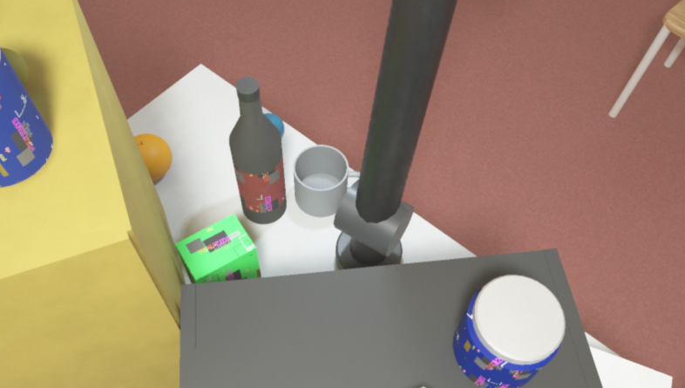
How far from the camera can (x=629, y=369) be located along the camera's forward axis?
2.816ft

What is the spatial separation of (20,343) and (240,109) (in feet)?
1.321

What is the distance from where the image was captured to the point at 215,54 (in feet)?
7.841

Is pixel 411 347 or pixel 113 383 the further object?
pixel 113 383

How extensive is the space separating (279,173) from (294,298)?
1.030 feet

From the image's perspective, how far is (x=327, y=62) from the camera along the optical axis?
2388 millimetres

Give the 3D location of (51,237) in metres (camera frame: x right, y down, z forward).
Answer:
(-0.223, 0.033, 0.481)

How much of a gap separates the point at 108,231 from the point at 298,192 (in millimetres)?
548

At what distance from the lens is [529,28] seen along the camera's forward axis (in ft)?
8.280

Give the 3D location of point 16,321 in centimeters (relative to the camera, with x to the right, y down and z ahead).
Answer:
(-27.0, 10.5, 51.8)

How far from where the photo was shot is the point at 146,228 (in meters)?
0.619

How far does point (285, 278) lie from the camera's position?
684mm

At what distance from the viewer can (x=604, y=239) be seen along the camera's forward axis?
2.016 metres

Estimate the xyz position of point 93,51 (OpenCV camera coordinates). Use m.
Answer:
(-0.268, -0.153, 0.675)

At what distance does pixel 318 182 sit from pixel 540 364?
0.597 metres

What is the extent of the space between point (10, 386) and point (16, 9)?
368 millimetres

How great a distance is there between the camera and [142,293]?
0.561 metres

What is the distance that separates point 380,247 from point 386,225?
1.38 inches

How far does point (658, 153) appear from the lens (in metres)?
2.208
